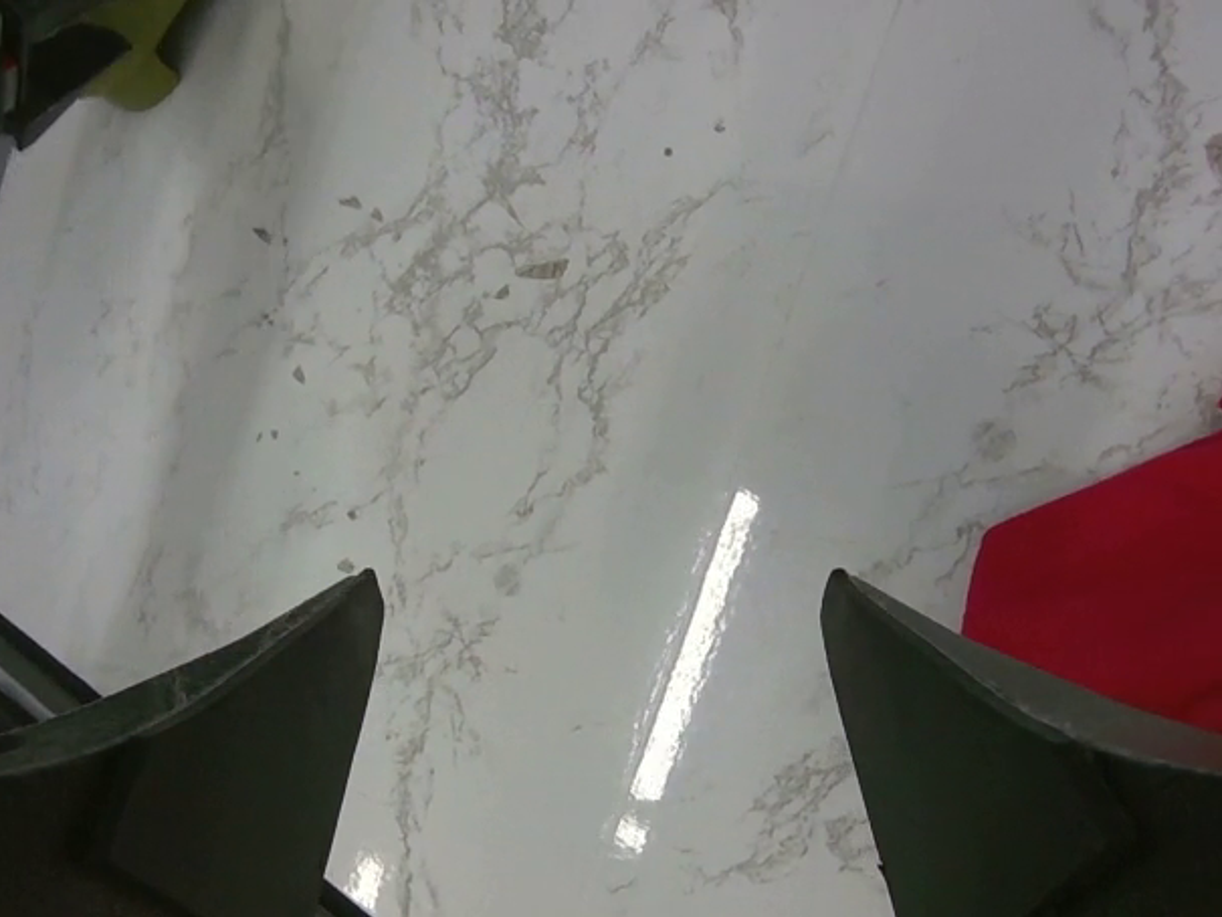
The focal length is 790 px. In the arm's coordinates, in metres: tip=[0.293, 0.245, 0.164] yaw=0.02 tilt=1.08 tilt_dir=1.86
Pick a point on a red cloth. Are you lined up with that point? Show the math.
Red cloth: pixel (1117, 586)
Spot straight below the gripper: (790, 599)
Offset right in the picture ≈ 0.098 m
Offset up in the picture ≈ 0.002 m
Picture right, in the arm's axes = (cos(yaw), sin(yaw)) = (cos(0.02), sin(0.02)) = (1.000, 0.020)
Picture up, in the arm's axes = (-sin(yaw), cos(yaw)) = (-0.020, 1.000)
Move = offset right × picture right + offset up × picture up = 0.098 × (1.000, 0.020) + 0.002 × (-0.020, 1.000) = (0.098, 0.004) m
Goal = tip + move = (0.293, 0.245) + (0.098, 0.004) = (0.391, 0.249) m
Length of the move = √(0.098² + 0.004²) = 0.098 m
Lined up (within 0.02 m)? 0.098 ≥ 0.02, so no
